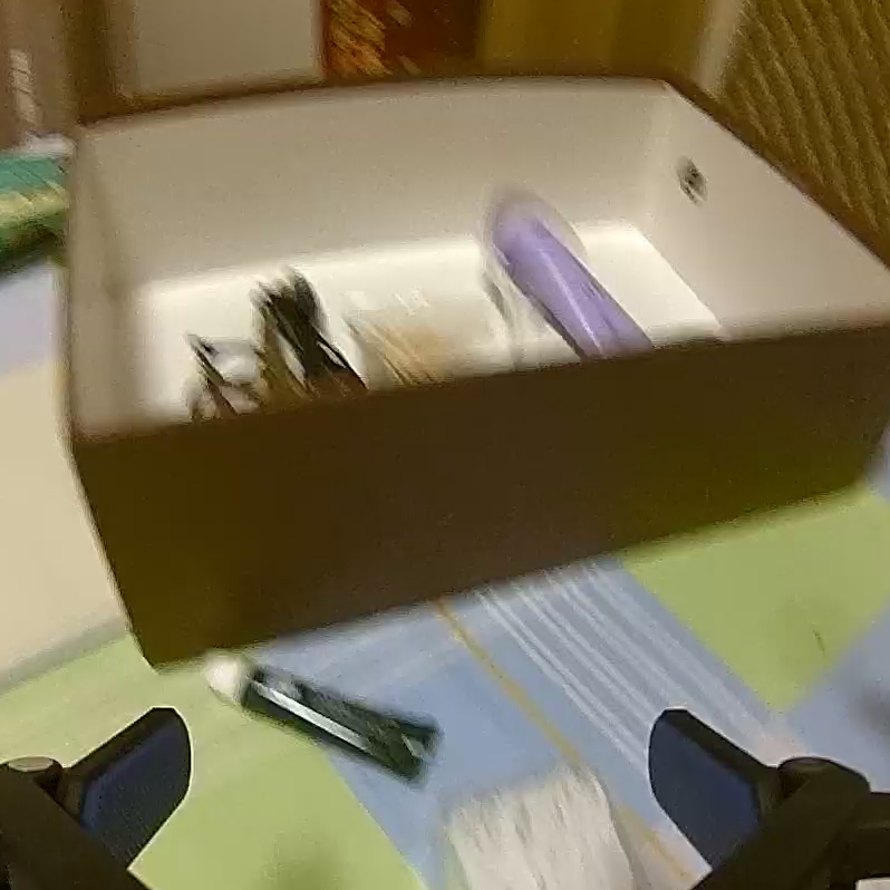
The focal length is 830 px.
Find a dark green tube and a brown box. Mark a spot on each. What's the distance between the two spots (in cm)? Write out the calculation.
Dark green tube: at (338, 707), depth ≈ 27.9 cm
Brown box: at (494, 501), depth ≈ 27.6 cm
Offset in the image plane ≈ 8.8 cm
Depth offset = 27.9 - 27.6 = 0.3 cm
Straight-line distance = sqrt(offset in the image plane^2 + depth offset^2) = sqrt(8.8^2 + 0.3^2) = 8.8 cm
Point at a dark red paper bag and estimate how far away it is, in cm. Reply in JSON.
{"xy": [399, 10], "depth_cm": 49.4}
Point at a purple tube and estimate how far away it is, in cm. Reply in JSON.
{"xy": [561, 289], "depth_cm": 42.1}
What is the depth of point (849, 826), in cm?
7.9
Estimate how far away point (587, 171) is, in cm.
46.6
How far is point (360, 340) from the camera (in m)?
0.391
